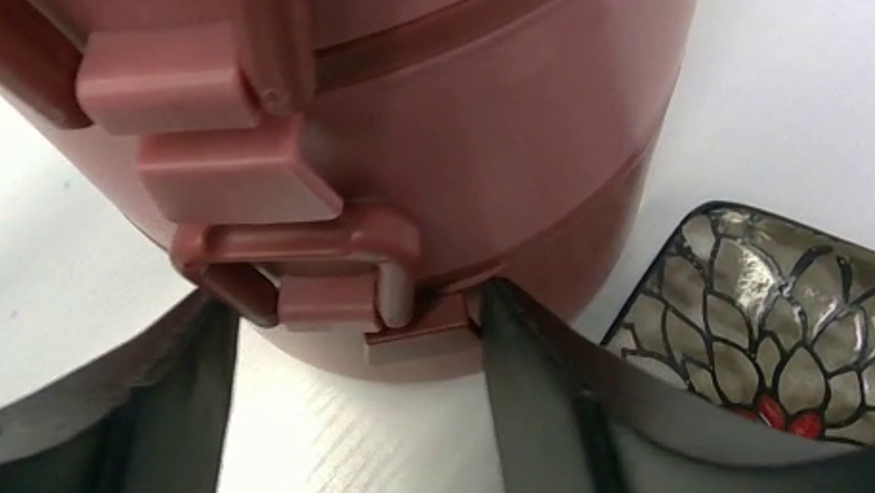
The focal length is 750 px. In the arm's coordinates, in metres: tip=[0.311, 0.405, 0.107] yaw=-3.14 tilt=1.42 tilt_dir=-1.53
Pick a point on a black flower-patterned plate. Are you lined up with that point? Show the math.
Black flower-patterned plate: pixel (793, 327)
Going straight down, the gripper lands at: (424, 413)
Error right in the picture ≈ 0.103 m
Error up in the picture ≈ 0.014 m
Picture right, in the arm's axes = (cos(yaw), sin(yaw)) = (cos(-3.14), sin(-3.14)) = (-1.000, -0.002)
Picture up, in the arm's axes = (-sin(yaw), cos(yaw)) = (0.002, -1.000)
Move = error right * picture right + error up * picture up = 0.103 * (-1.000, -0.002) + 0.014 * (0.002, -1.000) = (-0.103, -0.014) m
Goal = tip + move = (0.311, 0.405) + (-0.103, -0.014) = (0.208, 0.391) m
Distance to move = sqrt((-0.103)^2 + (-0.014)^2) = 0.104 m
Lined up (within 0.02 m)? 0.104 >= 0.02, so no
